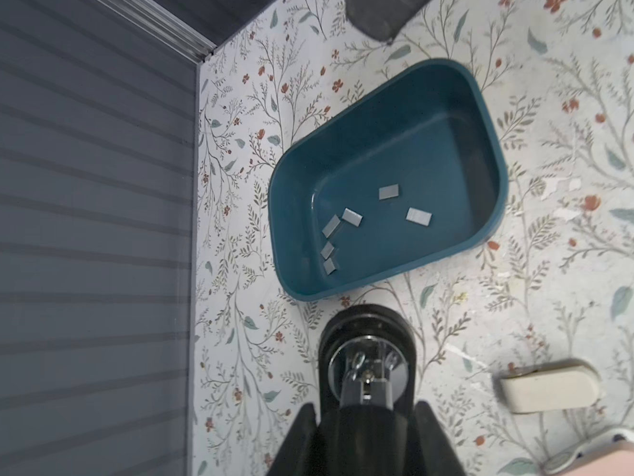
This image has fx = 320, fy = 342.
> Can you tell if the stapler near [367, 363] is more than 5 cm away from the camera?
Yes.
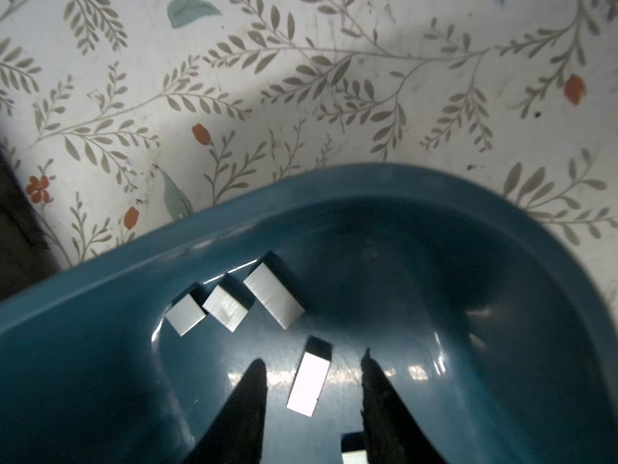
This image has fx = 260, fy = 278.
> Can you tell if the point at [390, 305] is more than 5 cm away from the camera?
Yes.
